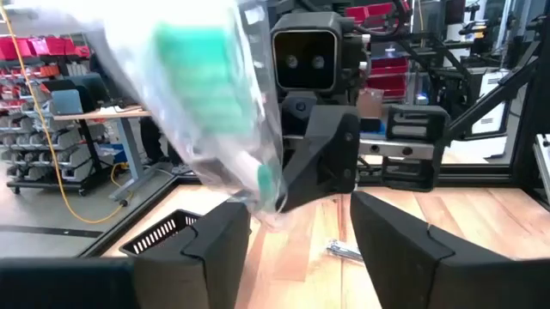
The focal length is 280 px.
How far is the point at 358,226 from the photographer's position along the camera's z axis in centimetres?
9.8

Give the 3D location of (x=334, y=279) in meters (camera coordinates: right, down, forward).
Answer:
(0.076, 0.162, 0.368)

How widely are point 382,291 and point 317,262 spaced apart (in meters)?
0.34

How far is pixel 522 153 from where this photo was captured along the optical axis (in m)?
0.51

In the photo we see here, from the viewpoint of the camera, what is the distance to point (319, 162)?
0.508ft

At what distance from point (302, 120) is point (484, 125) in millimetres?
3019

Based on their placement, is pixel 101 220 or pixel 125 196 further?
pixel 125 196

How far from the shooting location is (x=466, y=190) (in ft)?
1.77

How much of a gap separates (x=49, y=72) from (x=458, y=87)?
367.7 centimetres

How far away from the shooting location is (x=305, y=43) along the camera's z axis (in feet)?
0.61

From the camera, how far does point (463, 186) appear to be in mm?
553

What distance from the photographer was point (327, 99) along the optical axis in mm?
202

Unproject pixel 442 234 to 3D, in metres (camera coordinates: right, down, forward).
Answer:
(0.041, 0.019, 0.068)

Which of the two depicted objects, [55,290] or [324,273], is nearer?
[55,290]

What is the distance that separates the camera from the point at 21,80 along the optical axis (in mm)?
2293

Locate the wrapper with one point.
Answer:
(215, 103)

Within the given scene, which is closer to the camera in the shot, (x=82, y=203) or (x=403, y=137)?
(x=403, y=137)

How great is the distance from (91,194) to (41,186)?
432mm
